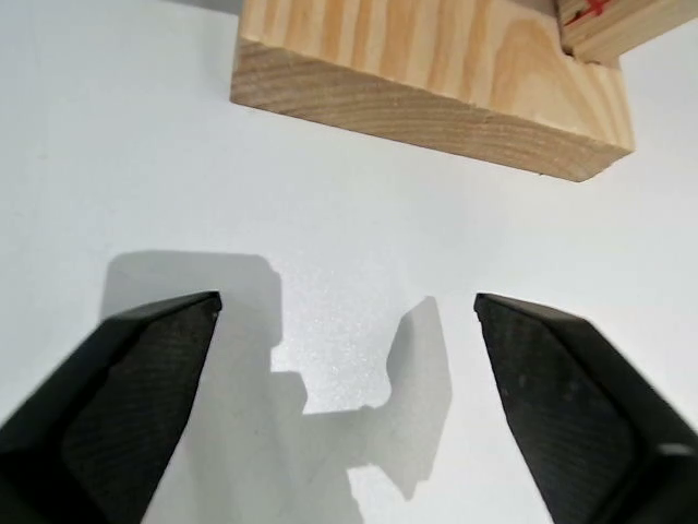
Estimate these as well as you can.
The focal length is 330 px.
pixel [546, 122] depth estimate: 132 mm.
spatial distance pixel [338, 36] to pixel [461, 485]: 160 mm.
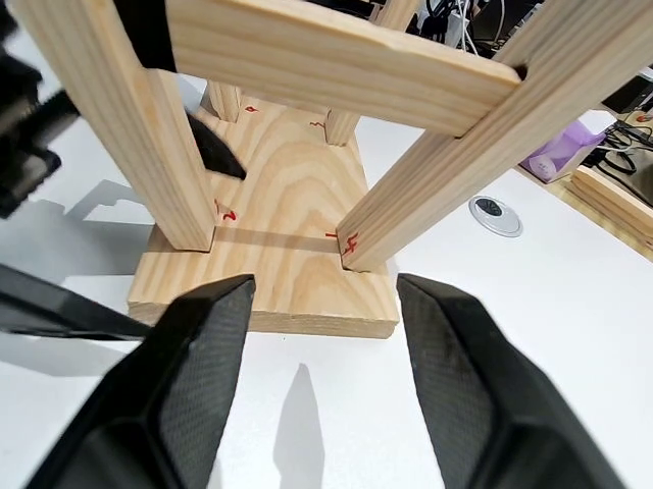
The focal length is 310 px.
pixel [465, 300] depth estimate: 74 mm.
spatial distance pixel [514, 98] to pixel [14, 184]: 171 mm.
